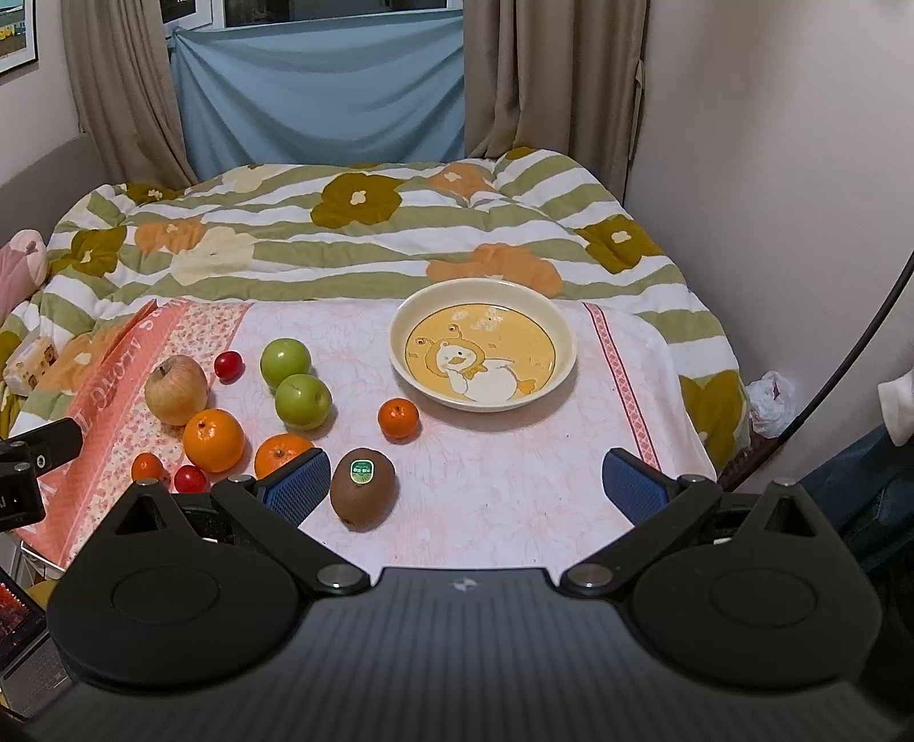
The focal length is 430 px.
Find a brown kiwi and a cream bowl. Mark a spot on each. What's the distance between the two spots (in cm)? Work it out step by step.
Brown kiwi: at (363, 485), depth ≈ 31.3 cm
Cream bowl: at (500, 294), depth ≈ 51.8 cm
Difference across the image ≈ 21.2 cm
Depth difference = 51.8 − 31.3 = 20.5 cm
Distance = √(difference across the image² + depth difference²) = √(21.2² + 20.5²) = 29.5 cm
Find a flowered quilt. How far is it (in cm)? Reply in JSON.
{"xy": [271, 233], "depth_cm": 100.8}
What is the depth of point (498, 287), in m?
0.516
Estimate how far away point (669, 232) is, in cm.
126.6
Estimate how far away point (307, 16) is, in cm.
112.6
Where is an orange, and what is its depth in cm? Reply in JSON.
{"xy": [214, 436], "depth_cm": 32.6}
